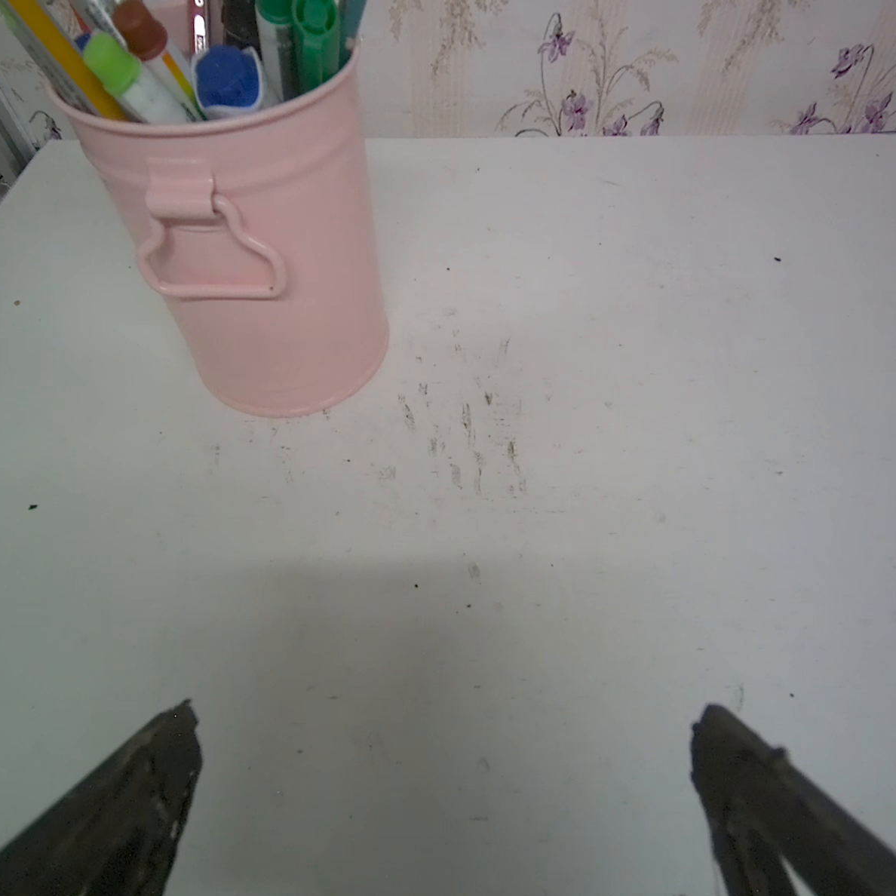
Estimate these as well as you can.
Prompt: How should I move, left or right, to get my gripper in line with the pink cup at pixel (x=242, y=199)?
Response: Left

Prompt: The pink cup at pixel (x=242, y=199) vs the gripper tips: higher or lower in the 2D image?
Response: Higher

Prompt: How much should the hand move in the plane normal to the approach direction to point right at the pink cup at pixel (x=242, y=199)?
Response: Left 2.3 in, up 3.2 in

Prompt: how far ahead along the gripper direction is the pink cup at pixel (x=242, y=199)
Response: 4.0 in

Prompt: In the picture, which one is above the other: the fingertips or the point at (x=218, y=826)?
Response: The fingertips

